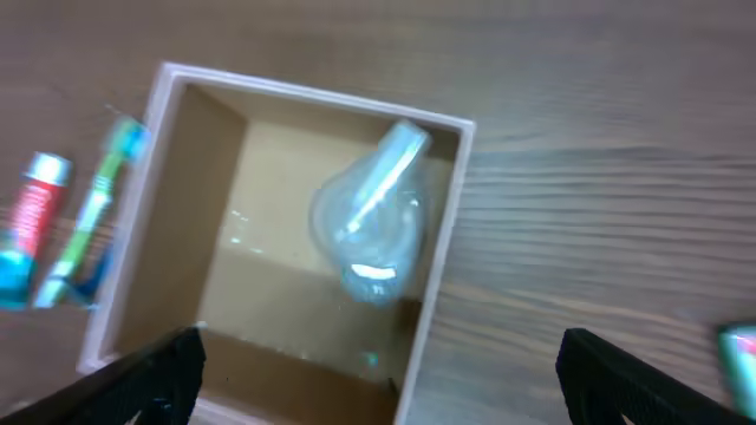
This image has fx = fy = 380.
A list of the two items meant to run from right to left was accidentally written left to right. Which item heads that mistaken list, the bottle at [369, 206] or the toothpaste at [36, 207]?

the toothpaste

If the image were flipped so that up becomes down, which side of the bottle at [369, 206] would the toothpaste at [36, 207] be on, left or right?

left

